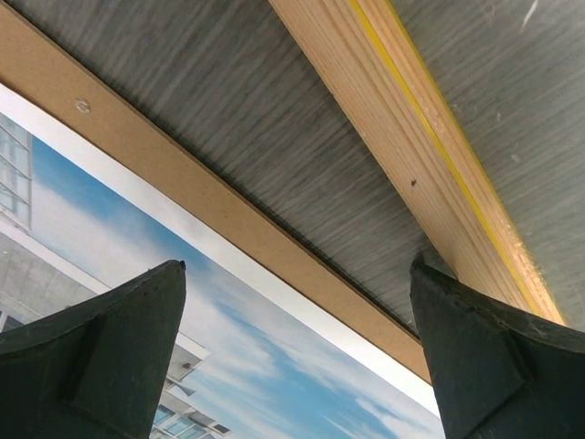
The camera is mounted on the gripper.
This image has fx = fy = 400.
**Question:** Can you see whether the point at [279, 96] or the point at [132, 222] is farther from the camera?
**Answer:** point at [132, 222]

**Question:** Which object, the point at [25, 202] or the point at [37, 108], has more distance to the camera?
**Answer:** point at [25, 202]

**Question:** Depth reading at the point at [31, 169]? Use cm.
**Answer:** 16.4

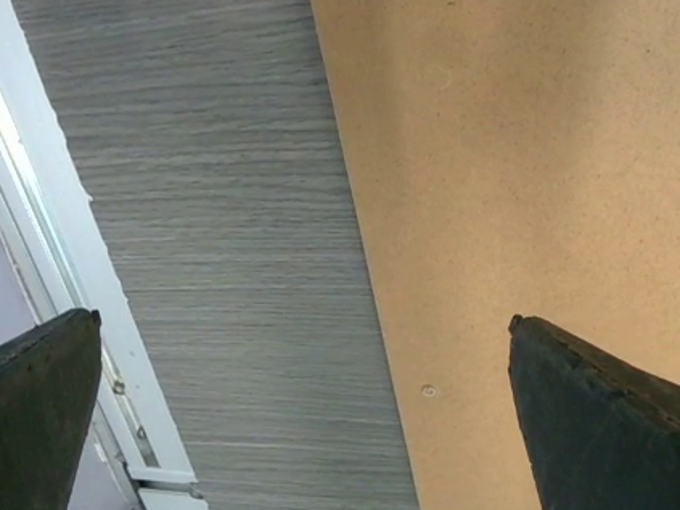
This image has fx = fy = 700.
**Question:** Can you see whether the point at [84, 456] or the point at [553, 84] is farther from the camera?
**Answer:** point at [84, 456]

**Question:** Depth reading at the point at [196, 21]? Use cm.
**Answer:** 19.1

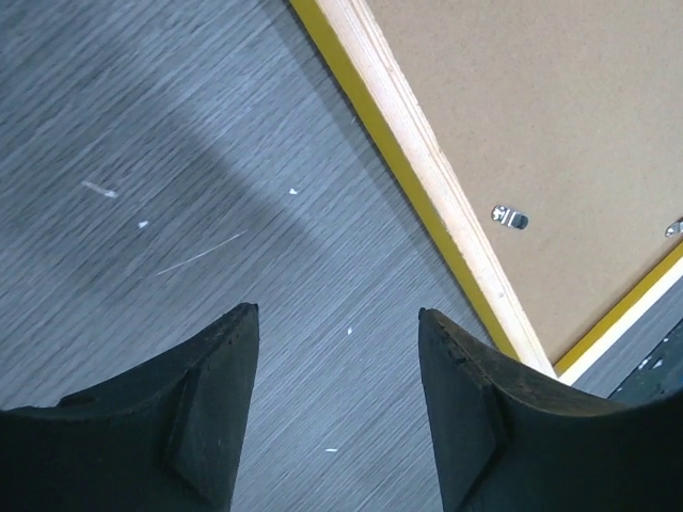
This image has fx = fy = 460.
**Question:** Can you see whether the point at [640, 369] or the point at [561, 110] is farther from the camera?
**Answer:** point at [640, 369]

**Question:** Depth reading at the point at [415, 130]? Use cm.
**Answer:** 17.7

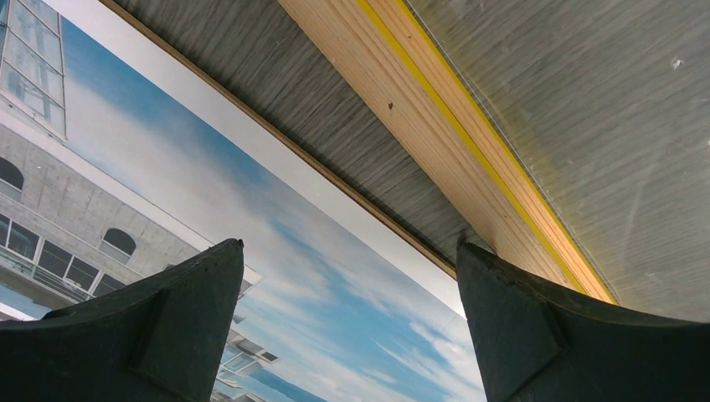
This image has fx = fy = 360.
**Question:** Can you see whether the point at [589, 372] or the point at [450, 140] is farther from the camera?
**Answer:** point at [450, 140]

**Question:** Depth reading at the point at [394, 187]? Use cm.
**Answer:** 13.8

